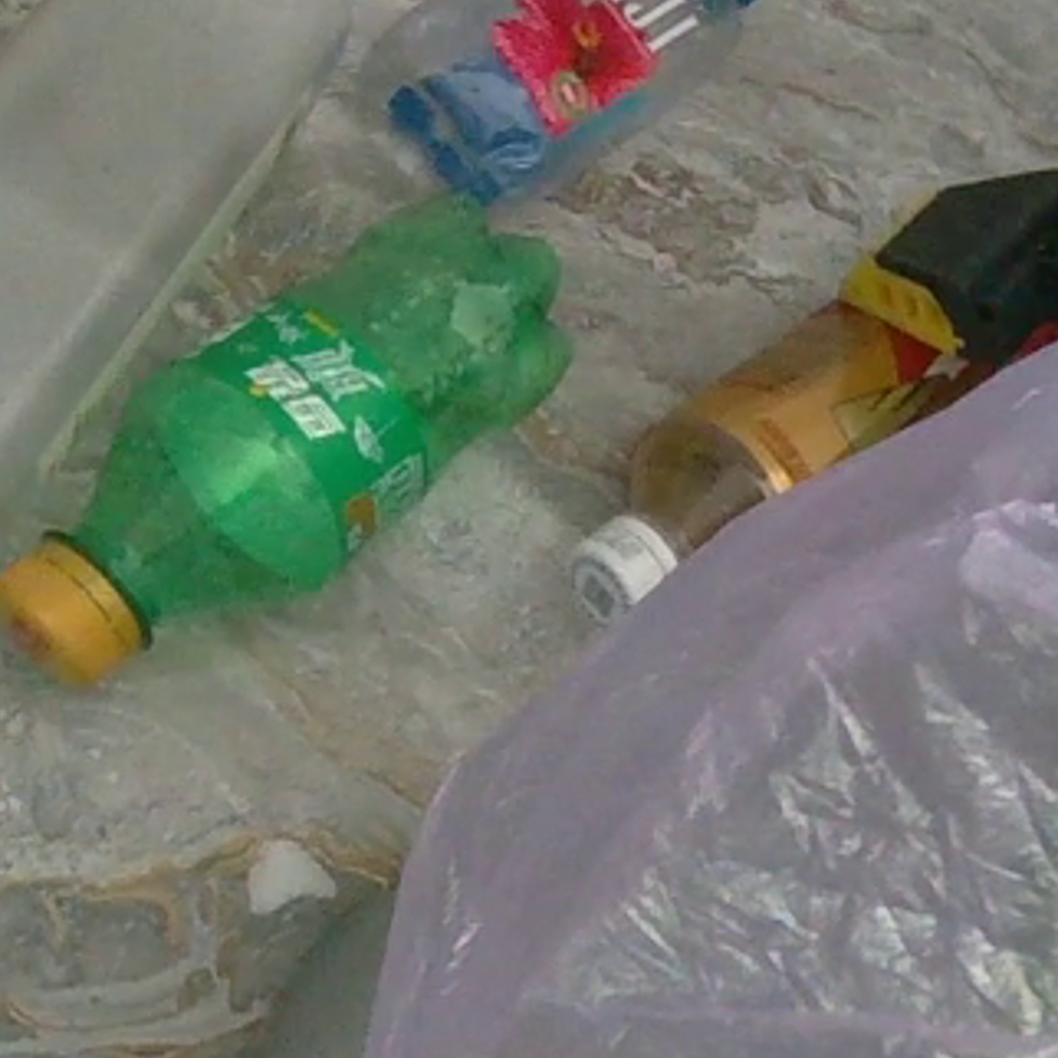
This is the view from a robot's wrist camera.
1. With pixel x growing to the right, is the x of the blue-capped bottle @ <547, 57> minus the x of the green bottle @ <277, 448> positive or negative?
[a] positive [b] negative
[a] positive
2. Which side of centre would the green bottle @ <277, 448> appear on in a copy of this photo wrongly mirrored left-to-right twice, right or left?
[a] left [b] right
[a] left
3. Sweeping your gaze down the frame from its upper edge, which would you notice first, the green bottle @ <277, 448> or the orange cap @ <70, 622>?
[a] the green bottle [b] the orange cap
[a] the green bottle
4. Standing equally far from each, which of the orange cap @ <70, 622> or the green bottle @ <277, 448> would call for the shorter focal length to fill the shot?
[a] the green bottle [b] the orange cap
[a] the green bottle
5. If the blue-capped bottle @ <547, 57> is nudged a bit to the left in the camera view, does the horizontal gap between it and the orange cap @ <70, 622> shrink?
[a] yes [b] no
[a] yes
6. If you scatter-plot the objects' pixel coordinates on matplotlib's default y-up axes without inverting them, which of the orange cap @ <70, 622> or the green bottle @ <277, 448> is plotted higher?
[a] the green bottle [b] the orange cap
[b] the orange cap
